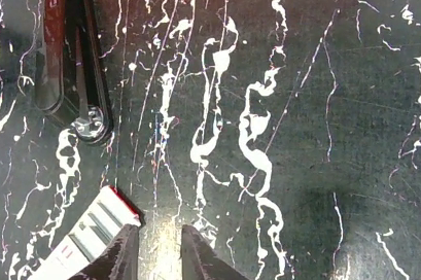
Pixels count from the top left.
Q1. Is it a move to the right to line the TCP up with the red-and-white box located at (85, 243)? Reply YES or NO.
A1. NO

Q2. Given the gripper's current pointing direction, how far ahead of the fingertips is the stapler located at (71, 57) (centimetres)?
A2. 20.7 centimetres

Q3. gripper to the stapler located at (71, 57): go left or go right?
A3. Left

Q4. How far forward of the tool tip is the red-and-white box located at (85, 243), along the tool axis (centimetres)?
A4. 10.4 centimetres

